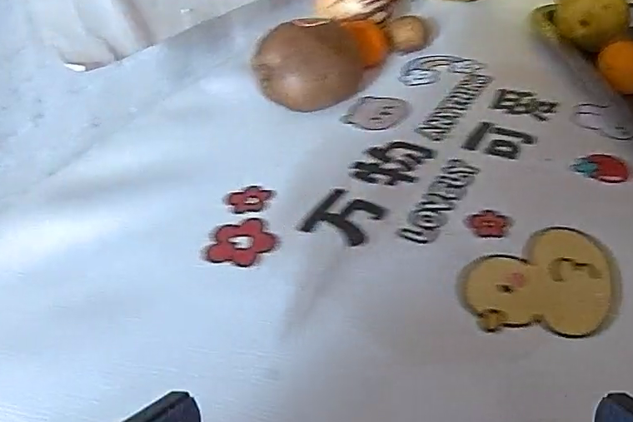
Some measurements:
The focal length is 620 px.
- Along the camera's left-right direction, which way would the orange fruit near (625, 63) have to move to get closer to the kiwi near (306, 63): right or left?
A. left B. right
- A
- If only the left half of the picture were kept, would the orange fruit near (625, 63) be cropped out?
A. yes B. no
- A
